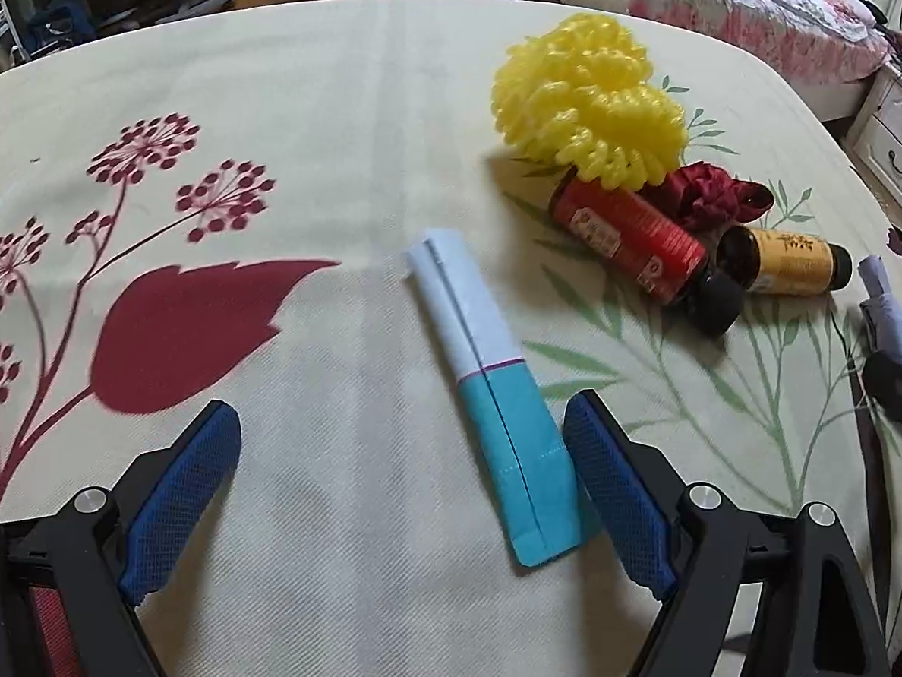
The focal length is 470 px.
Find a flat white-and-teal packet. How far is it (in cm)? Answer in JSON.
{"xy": [492, 390], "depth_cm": 11.2}
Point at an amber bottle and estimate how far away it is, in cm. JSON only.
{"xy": [782, 263], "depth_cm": 12.1}
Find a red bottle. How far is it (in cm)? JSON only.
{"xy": [630, 240], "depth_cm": 12.9}
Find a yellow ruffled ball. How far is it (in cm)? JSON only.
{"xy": [585, 110], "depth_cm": 11.6}
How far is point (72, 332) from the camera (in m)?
0.132
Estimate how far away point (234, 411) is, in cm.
11.0
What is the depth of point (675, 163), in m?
0.123
